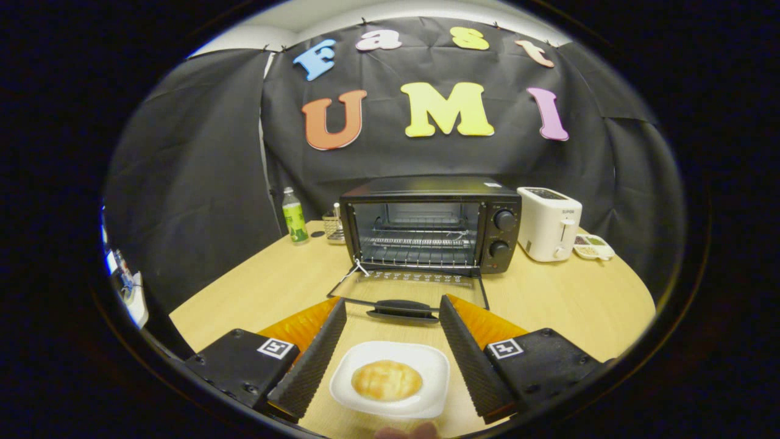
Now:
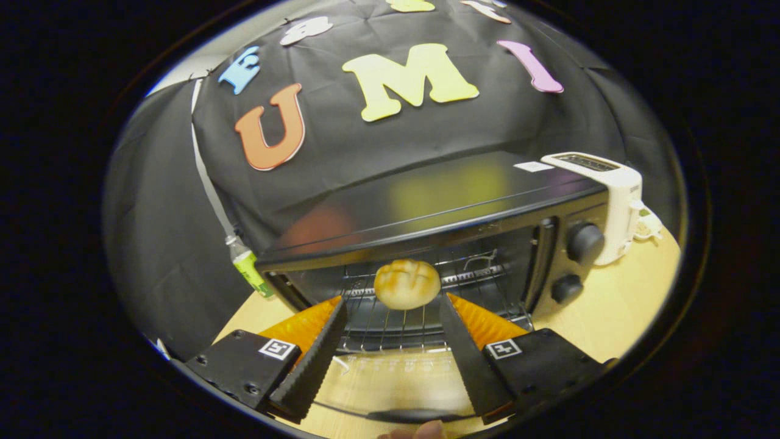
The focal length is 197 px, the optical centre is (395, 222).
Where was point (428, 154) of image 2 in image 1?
[443, 169]
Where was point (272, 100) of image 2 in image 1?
[340, 97]
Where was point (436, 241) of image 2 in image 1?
[433, 199]
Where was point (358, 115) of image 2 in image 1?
[403, 130]
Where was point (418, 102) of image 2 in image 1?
[447, 131]
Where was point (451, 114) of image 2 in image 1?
[469, 145]
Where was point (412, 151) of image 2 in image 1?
[433, 165]
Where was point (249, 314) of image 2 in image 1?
[276, 250]
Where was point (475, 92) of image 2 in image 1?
[491, 132]
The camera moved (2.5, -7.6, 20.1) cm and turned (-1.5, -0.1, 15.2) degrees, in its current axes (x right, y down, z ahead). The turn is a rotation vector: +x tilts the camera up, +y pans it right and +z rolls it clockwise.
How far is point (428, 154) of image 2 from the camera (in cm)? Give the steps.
Match in image 1: (443, 169)
Lens distortion: too large to triangulate
Depth by eye ≈ 46.8 cm
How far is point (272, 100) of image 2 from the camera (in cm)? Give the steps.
Match in image 1: (340, 97)
Lens distortion: too large to triangulate
Depth by eye ≈ 41.8 cm
